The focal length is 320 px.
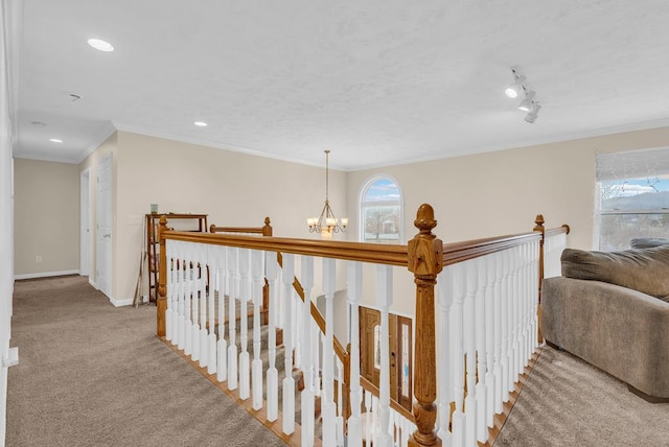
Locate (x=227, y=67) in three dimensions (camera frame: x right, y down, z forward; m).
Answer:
(-0.86, -1.25, 2.57)

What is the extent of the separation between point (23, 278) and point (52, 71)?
4.89 metres

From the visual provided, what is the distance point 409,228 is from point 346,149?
1954mm

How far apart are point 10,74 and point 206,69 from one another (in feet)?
4.96

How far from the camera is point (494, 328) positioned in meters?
1.49

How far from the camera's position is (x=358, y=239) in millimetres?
6980

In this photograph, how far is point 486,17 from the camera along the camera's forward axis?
1.93 meters

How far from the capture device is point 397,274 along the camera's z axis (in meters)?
5.96

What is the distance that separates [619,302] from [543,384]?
2.12 feet

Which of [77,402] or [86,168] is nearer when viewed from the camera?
[77,402]

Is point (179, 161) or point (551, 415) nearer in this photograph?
point (551, 415)

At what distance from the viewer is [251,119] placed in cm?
384

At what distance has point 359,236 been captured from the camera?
6.96 m

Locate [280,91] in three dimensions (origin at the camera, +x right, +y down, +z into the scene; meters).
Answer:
(-0.51, -1.25, 3.03)

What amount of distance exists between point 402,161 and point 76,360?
17.8 ft

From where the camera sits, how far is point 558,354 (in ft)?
7.29

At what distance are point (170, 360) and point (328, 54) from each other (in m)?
2.49

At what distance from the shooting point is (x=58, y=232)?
6.07 m

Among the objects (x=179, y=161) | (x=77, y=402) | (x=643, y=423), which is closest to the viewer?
(x=643, y=423)

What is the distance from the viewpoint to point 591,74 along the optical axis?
2.66 m

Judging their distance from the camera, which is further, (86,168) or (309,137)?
(86,168)

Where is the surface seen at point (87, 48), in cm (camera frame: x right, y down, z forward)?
(-177, -126, 230)

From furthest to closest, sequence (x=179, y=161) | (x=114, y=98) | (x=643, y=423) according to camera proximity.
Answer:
(x=179, y=161)
(x=114, y=98)
(x=643, y=423)
